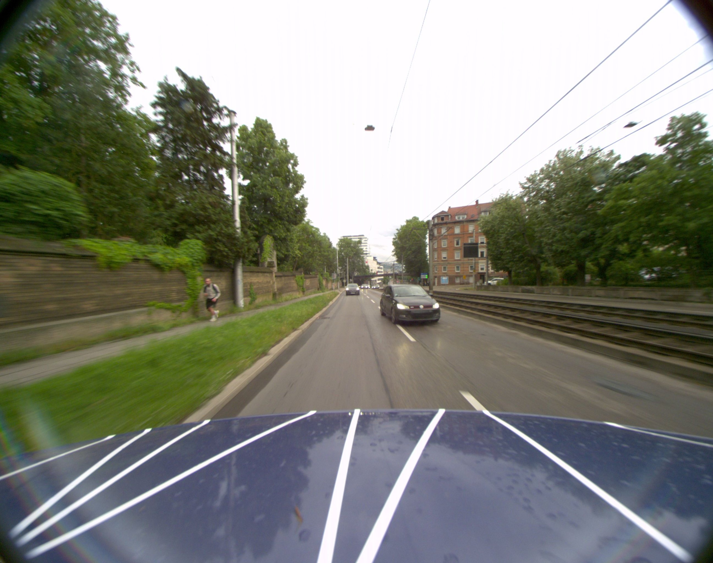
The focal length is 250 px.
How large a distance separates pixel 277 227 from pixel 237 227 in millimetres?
7338

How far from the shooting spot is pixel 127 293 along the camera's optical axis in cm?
748

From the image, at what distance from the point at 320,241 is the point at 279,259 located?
2853cm

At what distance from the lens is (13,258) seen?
4997 mm

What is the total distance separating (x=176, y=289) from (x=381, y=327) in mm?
7795

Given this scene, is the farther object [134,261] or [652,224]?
[652,224]

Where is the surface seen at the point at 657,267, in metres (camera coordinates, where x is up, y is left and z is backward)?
(1.64, -29.33, -24.54)

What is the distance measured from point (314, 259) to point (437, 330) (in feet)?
144

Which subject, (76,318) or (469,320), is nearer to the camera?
(76,318)

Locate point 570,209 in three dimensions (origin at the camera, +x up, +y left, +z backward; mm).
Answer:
(6699, -18993, -22368)

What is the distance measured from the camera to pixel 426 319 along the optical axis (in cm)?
1028

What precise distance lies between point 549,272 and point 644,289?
16.5 metres

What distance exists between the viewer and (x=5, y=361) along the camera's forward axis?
4.75 m

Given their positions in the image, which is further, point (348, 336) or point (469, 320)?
point (469, 320)

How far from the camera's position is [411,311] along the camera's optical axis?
31.3 feet

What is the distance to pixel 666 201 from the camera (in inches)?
626

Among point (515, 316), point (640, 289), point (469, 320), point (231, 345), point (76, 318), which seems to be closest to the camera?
point (231, 345)

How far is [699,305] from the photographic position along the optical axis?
44.5ft

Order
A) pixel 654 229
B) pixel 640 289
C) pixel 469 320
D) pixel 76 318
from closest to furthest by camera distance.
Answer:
1. pixel 76 318
2. pixel 469 320
3. pixel 654 229
4. pixel 640 289

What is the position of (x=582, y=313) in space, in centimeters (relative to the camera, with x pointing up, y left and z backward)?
(-120, -928, -1033)

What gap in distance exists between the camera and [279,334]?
7356mm

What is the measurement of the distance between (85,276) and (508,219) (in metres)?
36.3

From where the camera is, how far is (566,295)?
22.1m
